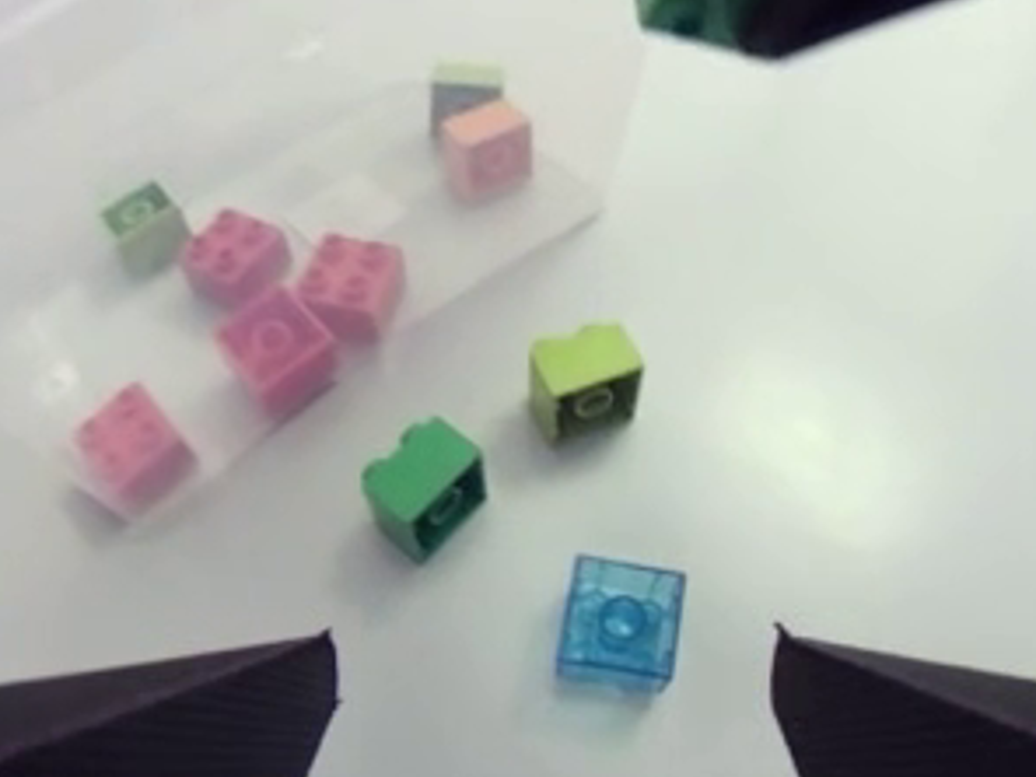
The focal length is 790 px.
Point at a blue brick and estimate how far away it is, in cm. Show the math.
Position in the image: (621, 621)
Edge pixels: (610, 689), (631, 561)
Size in pixels = sqrt((631 - 610)^2 + (689 - 561)^2) = 130 px
True size ≈ 3.7 cm
Distance = focal length * true size / size in pixels = 790 * 3.7 / 130 = 22.5 cm
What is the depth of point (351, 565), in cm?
24.1
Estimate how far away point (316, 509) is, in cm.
25.0
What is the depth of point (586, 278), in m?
0.30
